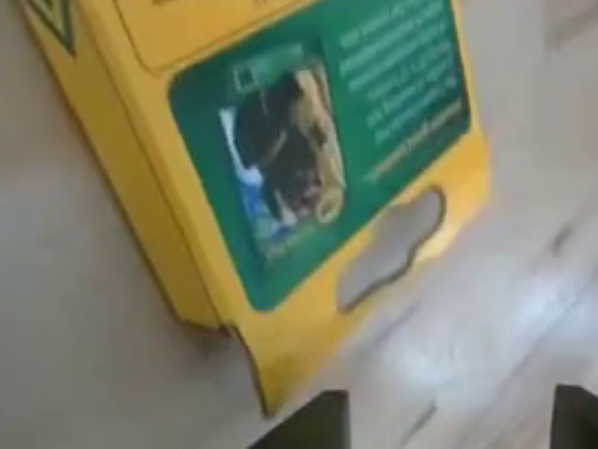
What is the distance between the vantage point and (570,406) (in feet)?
0.306

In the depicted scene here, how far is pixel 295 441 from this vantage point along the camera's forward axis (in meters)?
0.083

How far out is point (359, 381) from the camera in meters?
0.132

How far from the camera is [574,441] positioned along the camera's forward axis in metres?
0.089

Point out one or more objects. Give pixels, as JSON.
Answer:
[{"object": "yellow-and-green box", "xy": [262, 117]}]
